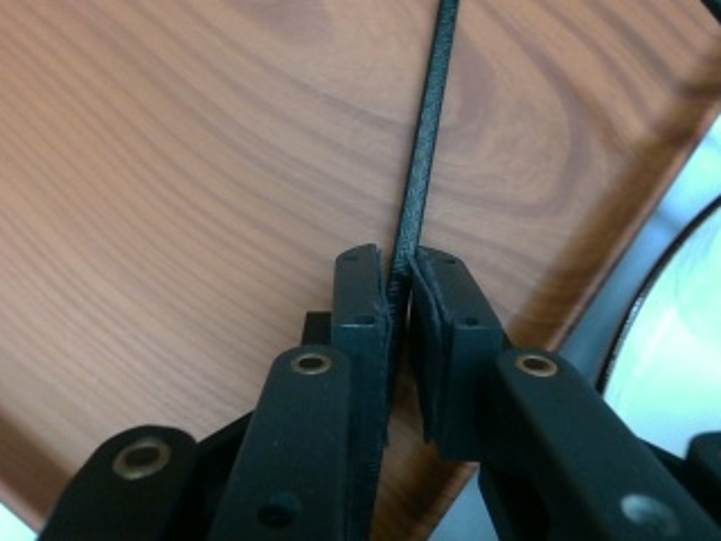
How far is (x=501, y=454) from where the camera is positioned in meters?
0.073

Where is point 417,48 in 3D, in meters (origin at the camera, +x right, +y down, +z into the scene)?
(0.015, -0.056, 0.125)

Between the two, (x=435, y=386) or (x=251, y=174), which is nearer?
(x=435, y=386)

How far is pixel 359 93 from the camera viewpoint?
0.397 feet

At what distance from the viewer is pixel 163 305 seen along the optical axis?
10.8 centimetres

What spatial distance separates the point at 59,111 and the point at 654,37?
154 mm

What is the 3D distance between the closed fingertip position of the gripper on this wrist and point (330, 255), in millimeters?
19

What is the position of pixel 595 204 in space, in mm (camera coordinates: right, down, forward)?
(59, -17, 123)

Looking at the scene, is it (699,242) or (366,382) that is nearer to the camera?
(366,382)

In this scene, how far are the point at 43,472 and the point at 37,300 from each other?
3.6 cm

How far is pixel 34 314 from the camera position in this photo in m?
0.105

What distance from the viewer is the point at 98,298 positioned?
10.7 cm

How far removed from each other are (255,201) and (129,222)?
29 millimetres

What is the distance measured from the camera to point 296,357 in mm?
73

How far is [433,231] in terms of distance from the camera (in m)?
0.117

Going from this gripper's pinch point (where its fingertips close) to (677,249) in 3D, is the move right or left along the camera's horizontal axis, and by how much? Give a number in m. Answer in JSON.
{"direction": "right", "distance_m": 0.053}

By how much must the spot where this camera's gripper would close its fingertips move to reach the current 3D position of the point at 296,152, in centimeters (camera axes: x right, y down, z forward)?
(-2.2, -3.7, 0.4)

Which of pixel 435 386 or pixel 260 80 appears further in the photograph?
pixel 260 80

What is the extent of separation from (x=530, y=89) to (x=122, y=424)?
126 mm

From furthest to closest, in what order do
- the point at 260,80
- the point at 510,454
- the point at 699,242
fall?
the point at 260,80, the point at 699,242, the point at 510,454

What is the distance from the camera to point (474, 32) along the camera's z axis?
0.417 feet

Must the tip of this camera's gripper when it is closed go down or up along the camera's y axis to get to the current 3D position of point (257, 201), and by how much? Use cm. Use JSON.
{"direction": "up", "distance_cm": 2.5}

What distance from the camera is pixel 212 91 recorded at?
0.384 ft

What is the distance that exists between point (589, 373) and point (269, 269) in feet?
0.265

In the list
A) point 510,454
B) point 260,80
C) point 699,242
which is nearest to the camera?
point 510,454

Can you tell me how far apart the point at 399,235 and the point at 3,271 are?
0.088m

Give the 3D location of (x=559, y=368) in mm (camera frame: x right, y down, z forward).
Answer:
(29, 14, 72)
